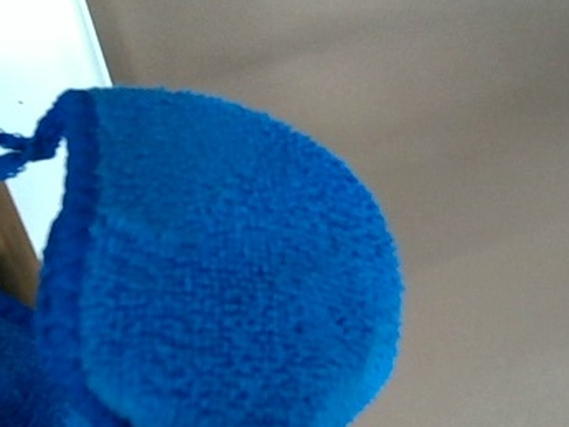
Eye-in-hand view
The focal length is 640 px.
Find the depth of the blue cloth at column 210, row 345. Tell me briefly.
Answer: 3.7 inches or so.
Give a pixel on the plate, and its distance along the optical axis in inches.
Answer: The camera can't see the plate from here.
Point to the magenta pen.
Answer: I don't see any magenta pen in this image.
